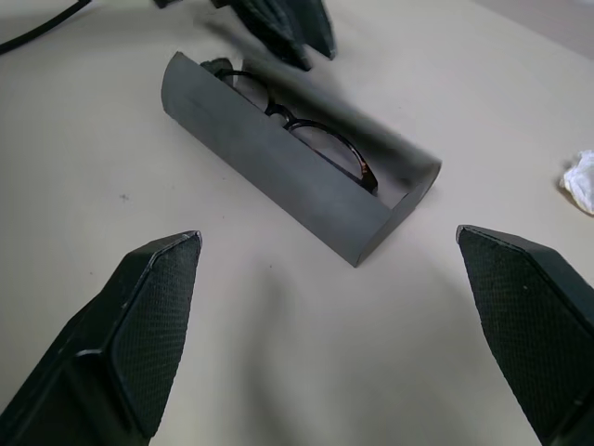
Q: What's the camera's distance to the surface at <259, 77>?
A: ~23.1 centimeters.
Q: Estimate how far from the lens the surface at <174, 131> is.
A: ~23.2 centimeters.
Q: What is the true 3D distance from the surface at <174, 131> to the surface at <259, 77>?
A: ~6.3 centimeters.
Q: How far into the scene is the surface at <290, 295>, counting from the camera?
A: ~16.4 centimeters.
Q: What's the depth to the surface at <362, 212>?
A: ~16.8 centimeters.
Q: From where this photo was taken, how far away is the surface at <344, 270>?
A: ~17.7 centimeters.
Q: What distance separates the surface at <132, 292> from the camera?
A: ~6.4 centimeters.
